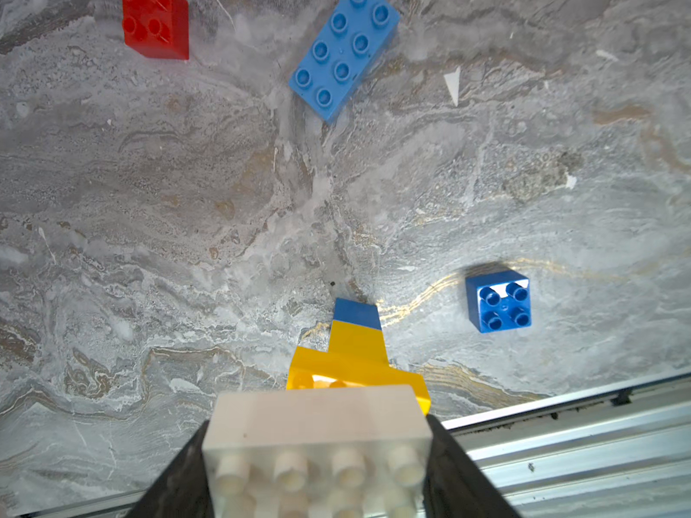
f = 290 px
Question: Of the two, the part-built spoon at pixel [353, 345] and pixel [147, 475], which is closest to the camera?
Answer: The part-built spoon at pixel [353, 345].

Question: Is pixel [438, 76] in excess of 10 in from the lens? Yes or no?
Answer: No.

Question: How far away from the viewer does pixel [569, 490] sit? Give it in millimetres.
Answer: 247 mm.

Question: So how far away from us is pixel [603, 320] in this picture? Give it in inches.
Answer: 8.6 in.

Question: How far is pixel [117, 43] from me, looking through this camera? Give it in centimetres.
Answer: 18.7 cm.

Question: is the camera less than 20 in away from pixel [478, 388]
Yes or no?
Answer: Yes.

